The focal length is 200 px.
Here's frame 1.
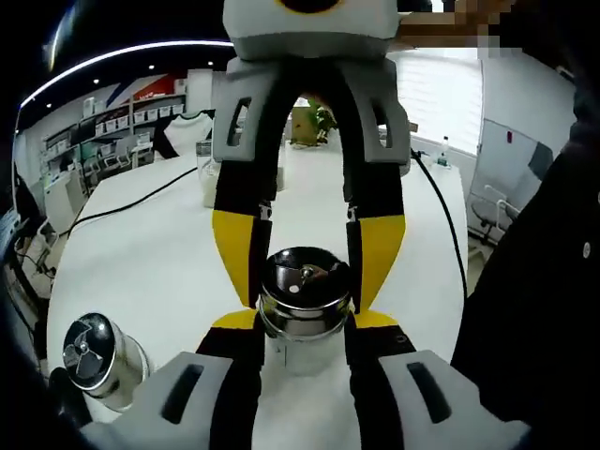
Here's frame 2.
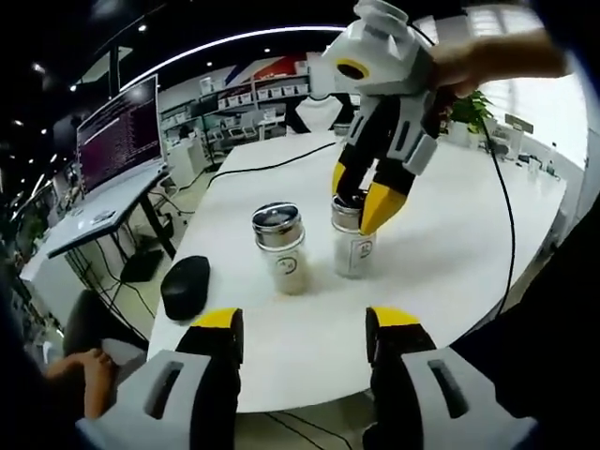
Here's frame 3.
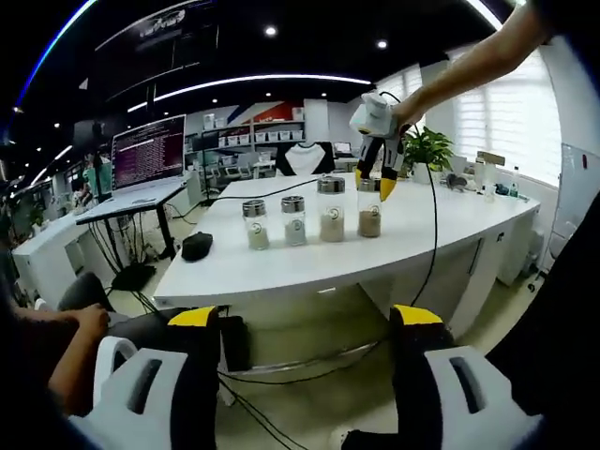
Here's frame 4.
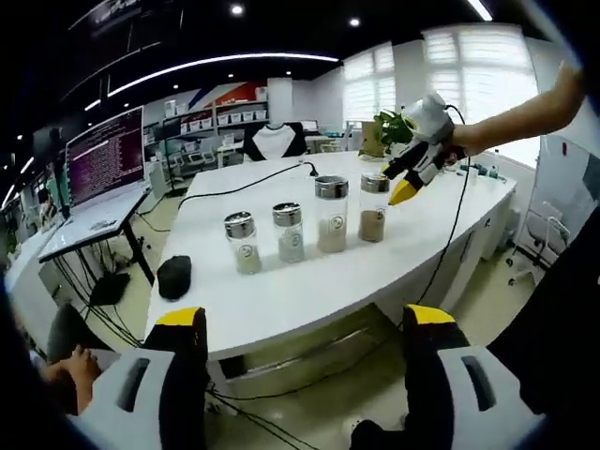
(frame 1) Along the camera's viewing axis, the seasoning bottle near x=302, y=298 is 7.6 cm out.
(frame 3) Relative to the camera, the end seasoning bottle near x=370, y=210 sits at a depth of 39.1 cm.
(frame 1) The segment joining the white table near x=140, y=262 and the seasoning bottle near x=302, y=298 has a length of 24.6 cm.
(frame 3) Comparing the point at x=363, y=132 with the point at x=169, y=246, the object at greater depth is the point at x=169, y=246.
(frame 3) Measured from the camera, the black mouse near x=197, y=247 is 34.5 cm away.
